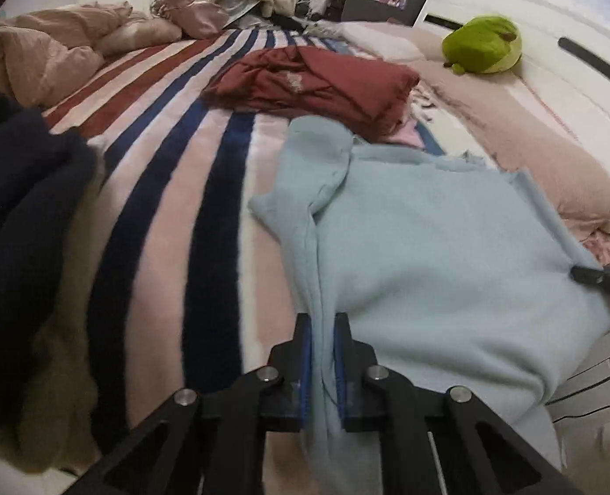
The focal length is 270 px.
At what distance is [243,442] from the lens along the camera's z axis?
50 mm

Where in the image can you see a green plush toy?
(483, 45)

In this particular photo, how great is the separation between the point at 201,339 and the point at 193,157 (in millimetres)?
181

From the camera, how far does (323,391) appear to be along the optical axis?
0.11m

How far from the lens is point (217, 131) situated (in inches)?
10.84

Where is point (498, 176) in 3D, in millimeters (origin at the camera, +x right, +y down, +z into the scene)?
(250, -94, 276)

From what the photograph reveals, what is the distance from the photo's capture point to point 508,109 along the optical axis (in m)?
0.41

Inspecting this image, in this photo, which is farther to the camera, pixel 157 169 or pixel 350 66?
pixel 350 66

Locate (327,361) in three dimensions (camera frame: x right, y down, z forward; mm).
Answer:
(10, 51, 113)

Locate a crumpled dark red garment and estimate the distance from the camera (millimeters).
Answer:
(314,82), 292 millimeters

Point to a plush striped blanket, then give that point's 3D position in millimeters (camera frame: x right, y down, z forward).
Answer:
(182, 201), at (-99, -37, 199)

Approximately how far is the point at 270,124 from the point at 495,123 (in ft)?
1.32

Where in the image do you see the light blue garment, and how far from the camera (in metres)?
[433,262], 0.164 metres

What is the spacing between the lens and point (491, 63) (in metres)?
0.47

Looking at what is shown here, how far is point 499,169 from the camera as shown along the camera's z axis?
34.2 cm

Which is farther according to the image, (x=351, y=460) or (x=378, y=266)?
(x=378, y=266)

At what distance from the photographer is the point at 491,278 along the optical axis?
161 millimetres

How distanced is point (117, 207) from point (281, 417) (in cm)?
21.1

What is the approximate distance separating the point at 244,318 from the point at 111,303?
8.9 centimetres

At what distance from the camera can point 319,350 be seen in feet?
0.38

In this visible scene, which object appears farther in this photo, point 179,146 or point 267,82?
point 267,82
